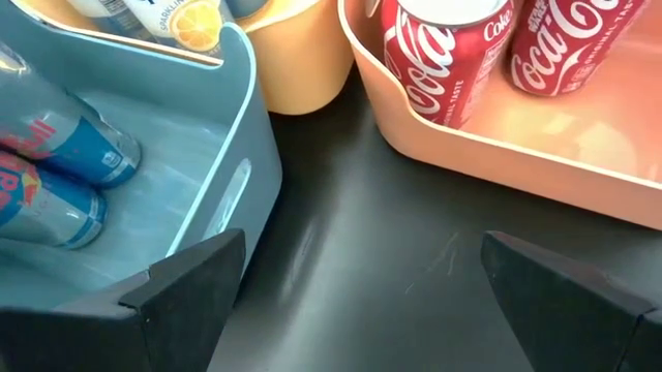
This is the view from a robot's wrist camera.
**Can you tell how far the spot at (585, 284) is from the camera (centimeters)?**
I'd say 6.8cm.

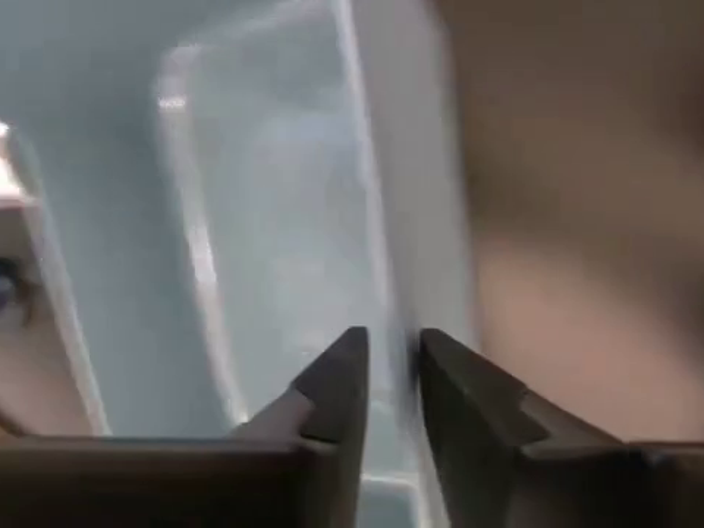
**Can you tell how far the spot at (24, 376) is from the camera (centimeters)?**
I'd say 33.0cm.

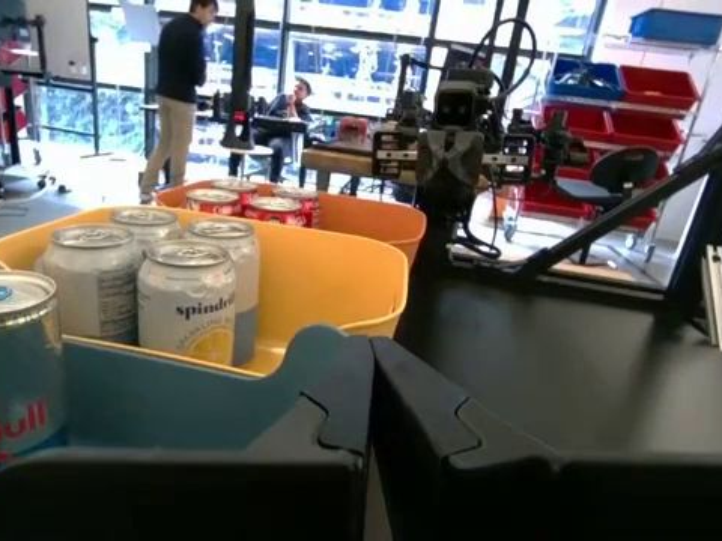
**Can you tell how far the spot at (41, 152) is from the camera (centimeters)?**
I'd say 394.2cm.

